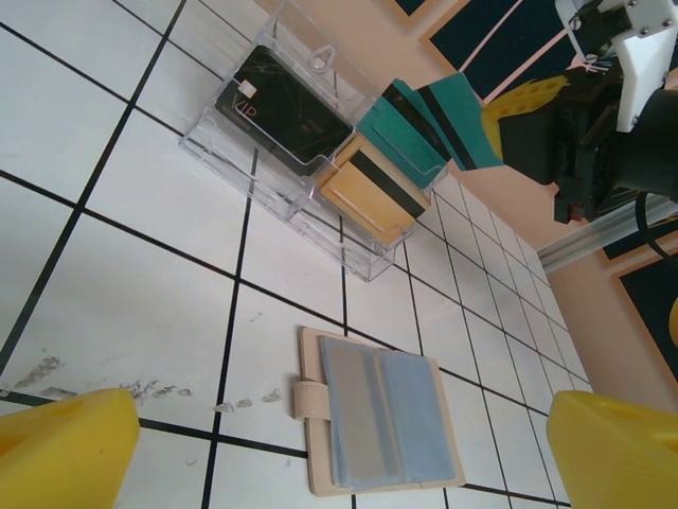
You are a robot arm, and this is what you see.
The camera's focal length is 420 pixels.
### lateral delta fingertips to the tan strap at (311,397)
Roughly is fine. Answer in a sentence.
The sideways correction needed to align the end effector with the tan strap at (311,397) is 2 cm to the left.

### Robot, how far forward along the gripper's pointing direction is the tan strap at (311,397) from your fingertips? Roughly is fine. Answer in a sentence.
Counting only the direction the gripper points, the tan strap at (311,397) is ahead of the jaw tips by 12 cm.

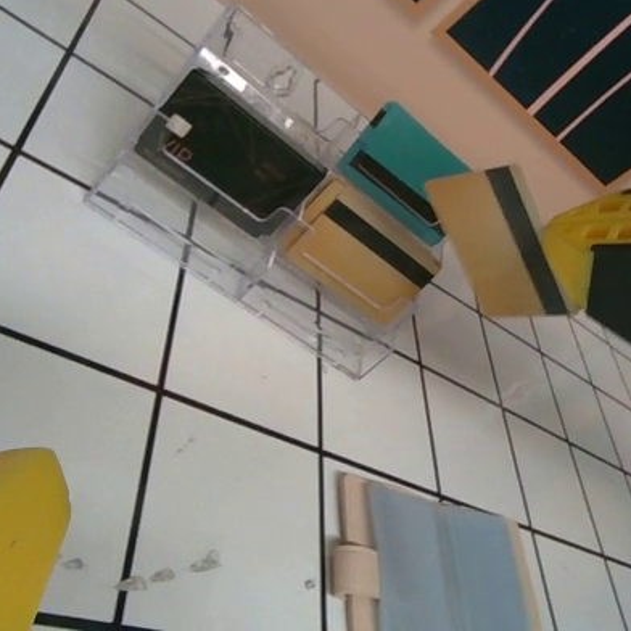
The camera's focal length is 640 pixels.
### lateral delta fingertips to the black card at (264,179)
Roughly is fine. Answer in a sentence.
The sideways correction needed to align the end effector with the black card at (264,179) is 6 cm to the left.

### Robot, how far forward along the gripper's pointing direction is the black card at (264,179) from your fingertips? Roughly is fine. Answer in a sentence.
Counting only the direction the gripper points, the black card at (264,179) is ahead of the jaw tips by 27 cm.

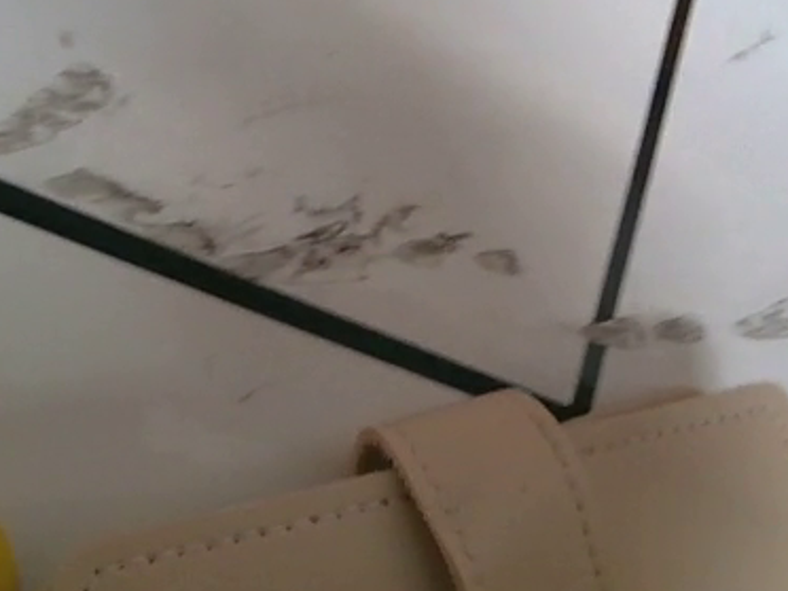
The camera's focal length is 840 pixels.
### lateral delta fingertips to the tan stitched bifold card holder at (528,587)
Roughly is fine. Answer in a sentence.
The sideways correction needed to align the end effector with the tan stitched bifold card holder at (528,587) is 1 cm to the right.

